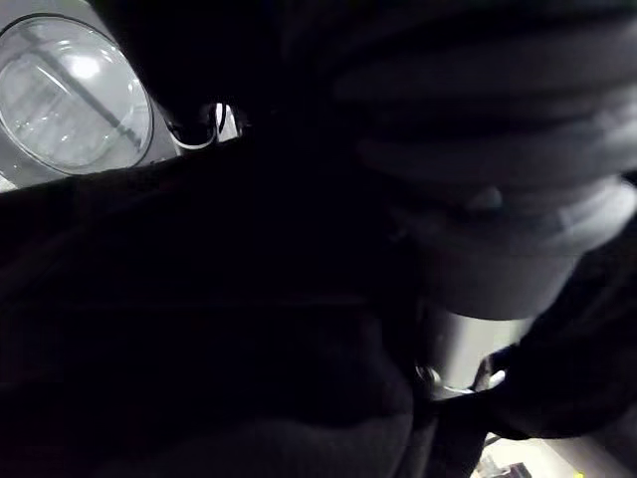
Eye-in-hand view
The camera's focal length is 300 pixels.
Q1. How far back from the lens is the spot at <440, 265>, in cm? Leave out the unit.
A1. 6.7

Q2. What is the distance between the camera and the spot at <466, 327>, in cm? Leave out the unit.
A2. 7.3

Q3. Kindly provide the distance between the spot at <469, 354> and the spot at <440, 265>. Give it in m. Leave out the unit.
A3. 0.028

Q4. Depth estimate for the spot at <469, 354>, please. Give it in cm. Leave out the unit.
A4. 7.8

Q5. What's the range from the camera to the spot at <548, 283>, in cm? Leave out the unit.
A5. 6.4

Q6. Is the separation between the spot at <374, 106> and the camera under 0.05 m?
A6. No.

